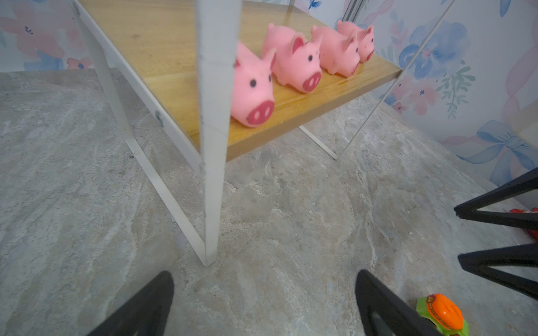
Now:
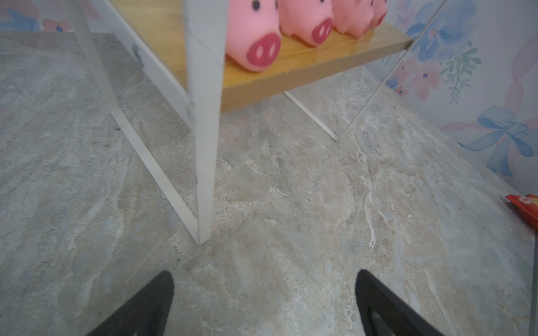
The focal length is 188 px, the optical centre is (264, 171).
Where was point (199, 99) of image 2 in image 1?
[209, 160]
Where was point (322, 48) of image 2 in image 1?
[313, 93]
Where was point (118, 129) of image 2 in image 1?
[132, 157]
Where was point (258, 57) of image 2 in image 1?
[256, 118]
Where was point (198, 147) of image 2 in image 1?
[207, 191]
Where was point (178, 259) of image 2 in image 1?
[186, 281]
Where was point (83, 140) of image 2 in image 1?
[100, 168]
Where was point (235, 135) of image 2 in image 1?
[239, 158]
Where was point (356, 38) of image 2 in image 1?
[346, 77]
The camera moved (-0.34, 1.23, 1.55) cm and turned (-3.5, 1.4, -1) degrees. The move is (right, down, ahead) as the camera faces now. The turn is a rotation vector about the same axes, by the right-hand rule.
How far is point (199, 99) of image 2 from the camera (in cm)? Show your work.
Same point in image 1: (209, 160)
Lens distortion: small
Without the rotation = (209, 160) rotated by (3.5, -1.4, 1) degrees = (204, 147)
Parallax in y = 147 - 99 = 48 px
Pixels from centre = 147 - 171 = -24 px
Depth = (focal length · move down - pixels from centre · move ahead) / parallax = (188 · 1.23 - (-24) · 1.55) / 48 = (231.24 - (-37.2)) / 48 = 268.44 / 48 = 5.6 cm
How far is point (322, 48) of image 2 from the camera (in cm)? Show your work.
Same point in image 1: (313, 93)
Lens distortion: small, but non-square pixels can throw off triangulation
Depth ≈ 12.1 cm
